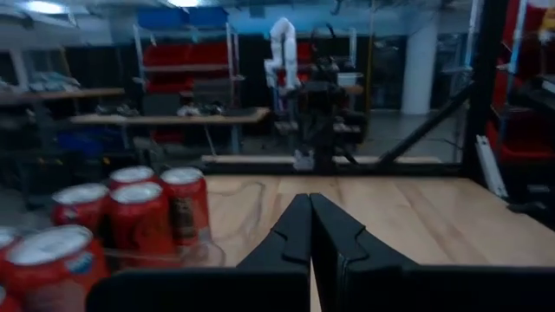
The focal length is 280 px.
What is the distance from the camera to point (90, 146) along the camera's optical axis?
10.128ft

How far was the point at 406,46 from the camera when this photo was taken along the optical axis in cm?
441.5

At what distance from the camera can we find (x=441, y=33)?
4.339 meters

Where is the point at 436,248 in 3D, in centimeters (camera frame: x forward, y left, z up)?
(42.5, -24.0, -13.7)

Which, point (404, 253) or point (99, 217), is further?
point (404, 253)

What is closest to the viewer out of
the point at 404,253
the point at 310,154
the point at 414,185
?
the point at 404,253

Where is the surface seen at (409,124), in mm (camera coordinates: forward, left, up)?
(4737, -2204, 582)

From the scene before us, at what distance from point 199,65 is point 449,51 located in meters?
3.836

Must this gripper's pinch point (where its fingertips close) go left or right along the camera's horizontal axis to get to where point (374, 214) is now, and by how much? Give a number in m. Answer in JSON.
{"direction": "right", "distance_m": 0.170}

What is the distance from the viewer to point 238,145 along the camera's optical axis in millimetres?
2969

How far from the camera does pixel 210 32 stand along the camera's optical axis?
3619 millimetres

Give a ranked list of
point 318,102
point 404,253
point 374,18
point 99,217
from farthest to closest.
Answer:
point 374,18, point 318,102, point 404,253, point 99,217

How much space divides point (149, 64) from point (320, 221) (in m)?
4.191

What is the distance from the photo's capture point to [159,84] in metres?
3.758

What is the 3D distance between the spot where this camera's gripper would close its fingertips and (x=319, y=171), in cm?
65.2

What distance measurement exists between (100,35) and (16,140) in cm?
162.7

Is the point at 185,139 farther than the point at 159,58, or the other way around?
the point at 159,58

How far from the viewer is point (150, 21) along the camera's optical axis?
348.3cm

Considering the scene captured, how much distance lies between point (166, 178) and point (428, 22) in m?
5.106

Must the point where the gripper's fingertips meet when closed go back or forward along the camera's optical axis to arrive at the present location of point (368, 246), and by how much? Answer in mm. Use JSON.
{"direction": "back", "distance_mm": 44}

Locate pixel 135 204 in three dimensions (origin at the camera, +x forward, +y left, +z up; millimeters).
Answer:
(314, 162, -52)

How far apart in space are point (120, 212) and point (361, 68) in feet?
15.311

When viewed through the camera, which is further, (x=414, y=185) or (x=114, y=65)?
(x=114, y=65)

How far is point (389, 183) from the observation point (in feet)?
2.245

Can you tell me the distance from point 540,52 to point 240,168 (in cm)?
160.3

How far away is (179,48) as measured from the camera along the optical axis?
3.664 m

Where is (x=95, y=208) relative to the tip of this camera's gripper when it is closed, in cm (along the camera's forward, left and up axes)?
(20.2, 21.6, -3.7)
